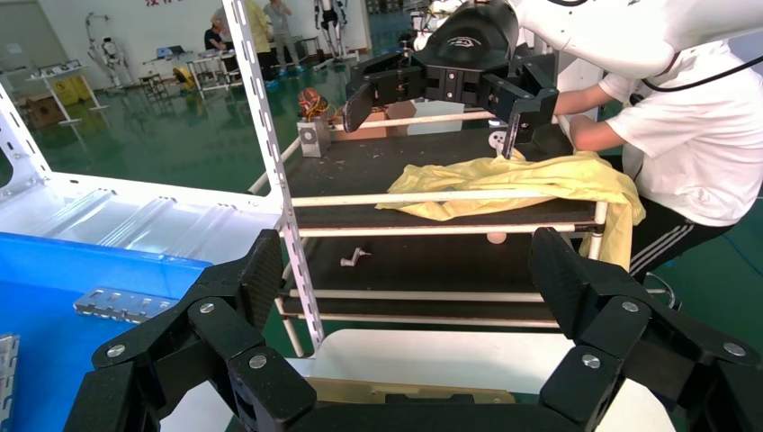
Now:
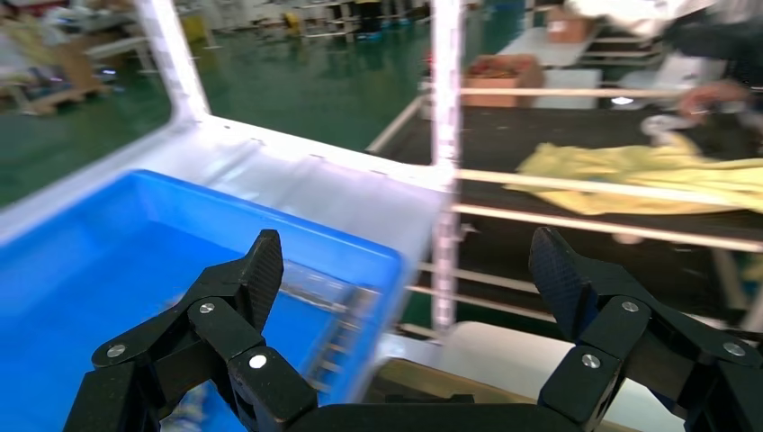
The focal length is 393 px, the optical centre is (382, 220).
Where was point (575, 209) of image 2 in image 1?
[433, 217]
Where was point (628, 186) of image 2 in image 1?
[471, 192]
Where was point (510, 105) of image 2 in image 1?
[384, 136]
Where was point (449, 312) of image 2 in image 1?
[317, 323]
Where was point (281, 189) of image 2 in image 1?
[127, 231]
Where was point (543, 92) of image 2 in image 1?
[408, 121]
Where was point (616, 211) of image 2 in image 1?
[464, 214]
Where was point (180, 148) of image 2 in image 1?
[21, 205]
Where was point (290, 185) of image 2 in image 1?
[137, 226]
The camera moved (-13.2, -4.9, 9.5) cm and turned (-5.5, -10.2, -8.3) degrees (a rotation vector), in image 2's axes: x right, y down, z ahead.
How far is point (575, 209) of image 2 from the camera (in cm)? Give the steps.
In image 1: (433, 217)
Lens distortion: small
With the camera's turn undone = (433, 217) rotated by (5.5, 10.2, 8.3) degrees = (510, 191)
Shift in x = 510 - 575 = -65 px
Pixels from centre = 510 - 382 = 128 px
Depth = (focal length * move right - pixels from centre * move ahead) / shift = (393 * (-13.2) - 128 * 9.5) / (-65) = (-5187.6 - 1216) / (-65) = -6403.6 / (-65) = 98.5 cm
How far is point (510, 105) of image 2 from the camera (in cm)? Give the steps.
In image 1: (384, 136)
Lens distortion: small
With the camera's turn undone = (384, 136) rotated by (5.5, 10.2, 8.3) degrees = (471, 100)
Shift in x = 471 - 510 = -39 px
Pixels from centre = 471 - 382 = 89 px
Depth = (focal length * move right - pixels from centre * move ahead) / shift = (393 * (-13.2) - 89 * 9.5) / (-39) = (-5187.6 - 845.5) / (-39) = -6033.1 / (-39) = 154.7 cm
